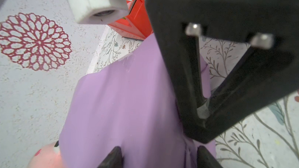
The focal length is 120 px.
Q1. How should I move, left or right, to get my gripper in line with the sheet at 117,107?
A1. left

Q2. How much more must the gripper move forward for its fingers to be level with the sheet at 117,107, in inches? Leave out the unit.
A2. 1.4

Q3. How big a vertical shift, in the end effector's frame, aims the gripper at the sheet at 117,107, in inches?
A3. up 0.6

